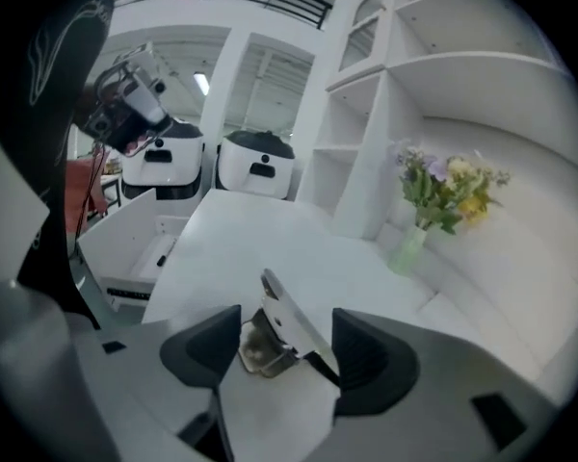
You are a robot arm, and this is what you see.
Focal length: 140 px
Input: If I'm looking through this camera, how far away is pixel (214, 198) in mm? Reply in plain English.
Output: The distance from the camera to pixel (214, 198) comes out to 423mm.
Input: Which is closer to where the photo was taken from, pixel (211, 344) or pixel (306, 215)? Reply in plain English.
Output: Of pixel (211, 344) and pixel (306, 215), nearest the camera position is pixel (211, 344).
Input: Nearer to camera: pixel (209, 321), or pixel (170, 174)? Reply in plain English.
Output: When pixel (209, 321) and pixel (170, 174) are compared by distance to the camera, the closer is pixel (209, 321).
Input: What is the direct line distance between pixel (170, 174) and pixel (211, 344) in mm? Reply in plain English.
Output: The actual distance between pixel (170, 174) and pixel (211, 344) is close to 1020mm.
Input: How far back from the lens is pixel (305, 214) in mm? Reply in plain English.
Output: The depth at pixel (305, 214) is 529mm.
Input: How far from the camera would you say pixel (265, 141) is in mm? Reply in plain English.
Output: From the viewpoint of this photo, pixel (265, 141) is 822mm away.
